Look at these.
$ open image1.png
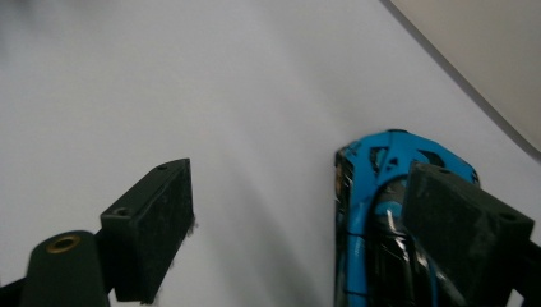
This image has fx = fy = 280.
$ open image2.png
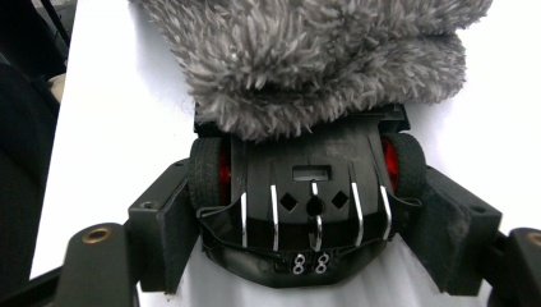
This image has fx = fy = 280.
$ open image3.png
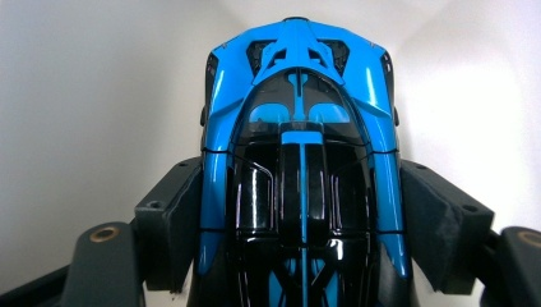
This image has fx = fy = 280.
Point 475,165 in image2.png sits 11.2 centimetres from the camera.
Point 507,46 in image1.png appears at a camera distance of 14.9 centimetres.
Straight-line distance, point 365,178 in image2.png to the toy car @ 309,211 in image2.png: 1.7 centimetres.
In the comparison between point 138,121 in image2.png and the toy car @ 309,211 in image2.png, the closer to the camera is the toy car @ 309,211 in image2.png.
